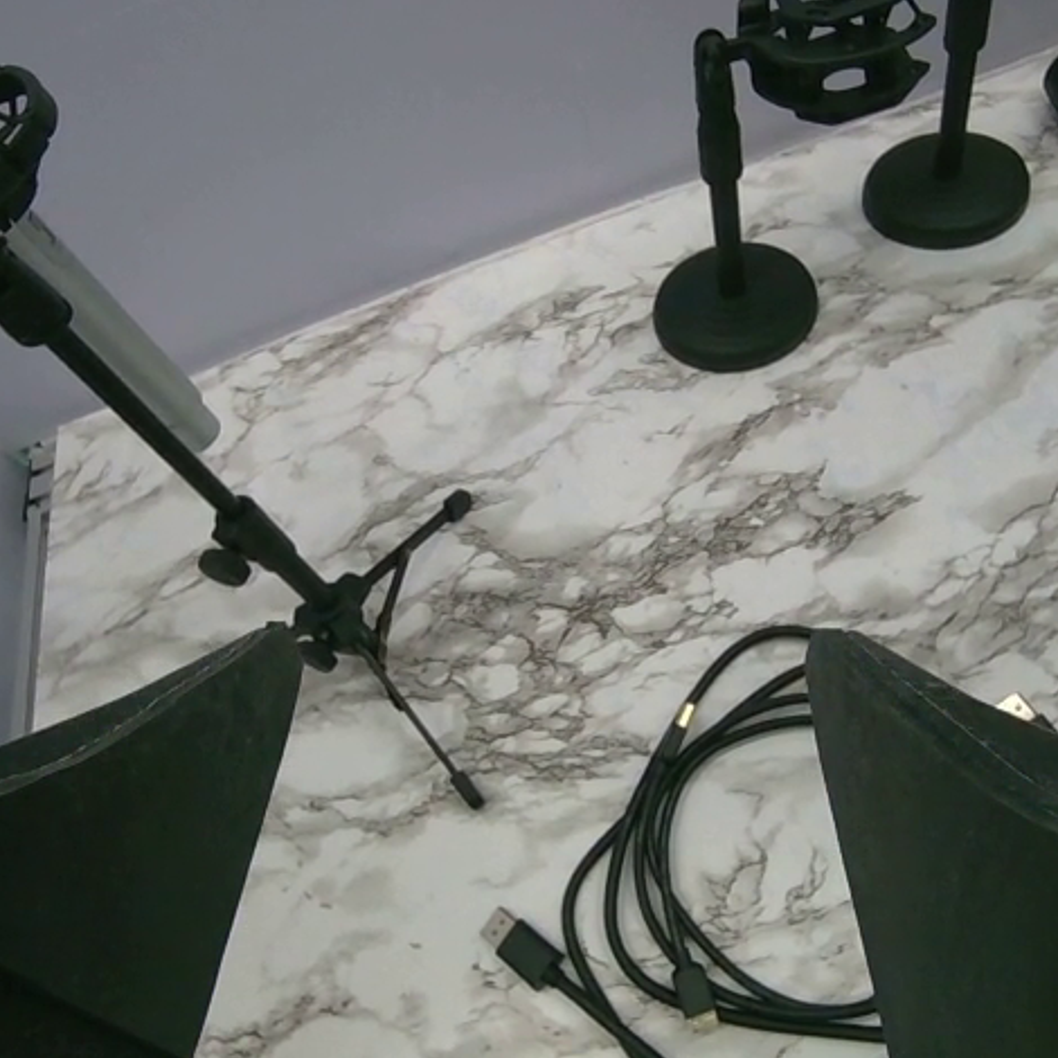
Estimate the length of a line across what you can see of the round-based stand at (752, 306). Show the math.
Real span ≈ 10.4 cm
Endpoints: (656, 319), (815, 298)
Span in pixels = √((815 - 656)² + (319 - 298)²) = 160 px
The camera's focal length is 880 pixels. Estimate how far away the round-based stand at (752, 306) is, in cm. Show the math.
Distance from the camera = focal length × real span / span in pixels = 880 × 10.4 / 160 = 57.2 cm
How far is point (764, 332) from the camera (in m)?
0.568
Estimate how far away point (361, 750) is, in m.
0.488
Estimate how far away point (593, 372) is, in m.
0.599
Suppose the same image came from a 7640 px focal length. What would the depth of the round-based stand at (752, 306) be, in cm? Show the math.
Distance from the camera = focal length × real span / span in pixels = 7640 × 10.4 / 160 = 496.6 cm
